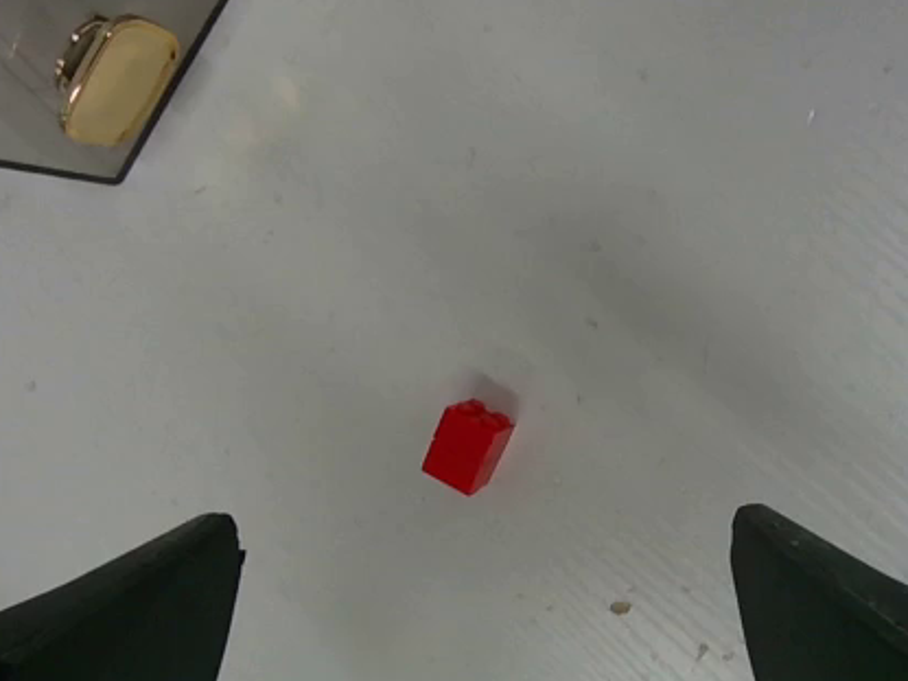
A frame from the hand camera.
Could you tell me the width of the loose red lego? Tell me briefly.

1.9 centimeters wide.

